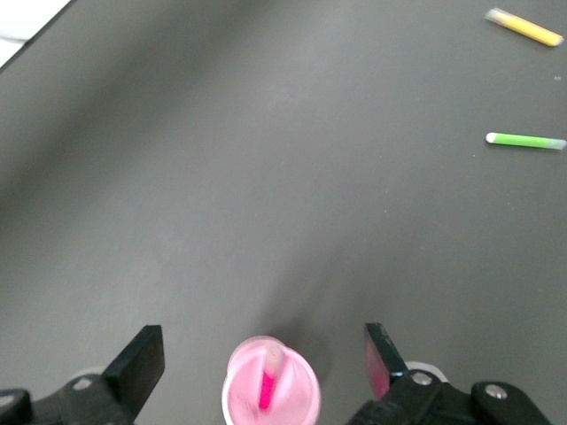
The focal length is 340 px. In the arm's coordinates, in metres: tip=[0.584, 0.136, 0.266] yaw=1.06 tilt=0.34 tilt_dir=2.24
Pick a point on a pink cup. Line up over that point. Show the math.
Pink cup: at (296, 398)
Spot straight below the gripper: (250, 314)
Gap right in the picture ≈ 0.046 m
Gap up in the picture ≈ -0.082 m
Picture right, in the arm's axes = (cos(yaw), sin(yaw)) = (cos(1.06), sin(1.06)) = (0.489, 0.872)
Picture up, in the arm's axes = (-sin(yaw), cos(yaw)) = (-0.872, 0.489)
Move = gap right · picture right + gap up · picture up = 0.046 · (0.489, 0.872) + (-0.082) · (-0.872, 0.489) = (0.094, 0.000) m
Goal = tip + move = (0.584, 0.136) + (0.094, 0.000) = (0.678, 0.136) m
Distance to move = √(0.094² + 0.000²) = 0.094 m
Lined up to begin with (within 0.02 m)? 0.094 ≥ 0.02, so no
